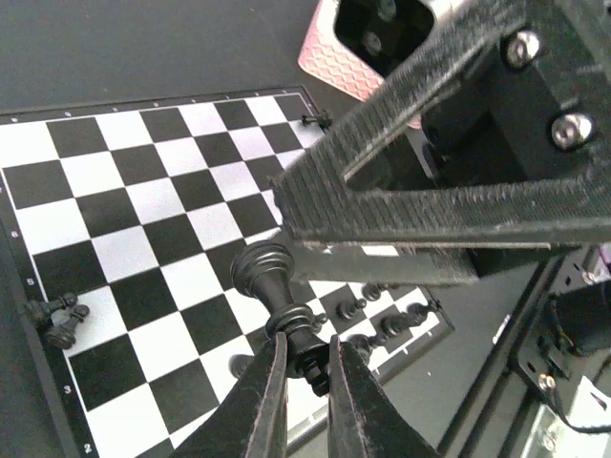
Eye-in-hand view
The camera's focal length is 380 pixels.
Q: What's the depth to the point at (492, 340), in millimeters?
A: 357 millimeters
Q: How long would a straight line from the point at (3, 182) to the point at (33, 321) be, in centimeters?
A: 9 centimeters
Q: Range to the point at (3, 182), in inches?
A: 9 inches
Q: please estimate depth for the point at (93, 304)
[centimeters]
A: 22 centimeters
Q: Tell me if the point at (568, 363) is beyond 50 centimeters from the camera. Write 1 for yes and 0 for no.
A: 0
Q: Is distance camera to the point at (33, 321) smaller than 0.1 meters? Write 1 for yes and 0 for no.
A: 0
